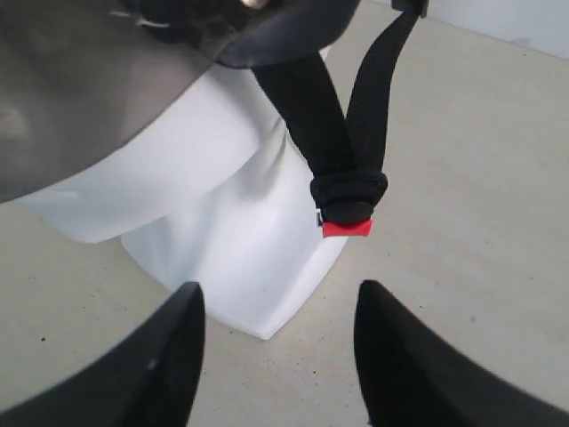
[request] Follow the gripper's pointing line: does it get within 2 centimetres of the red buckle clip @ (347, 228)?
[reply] No
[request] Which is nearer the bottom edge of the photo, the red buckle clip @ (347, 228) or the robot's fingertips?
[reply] The robot's fingertips
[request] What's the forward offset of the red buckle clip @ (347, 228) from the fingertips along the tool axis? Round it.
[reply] 0.08 metres
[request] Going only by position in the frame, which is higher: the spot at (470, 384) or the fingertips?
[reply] The fingertips
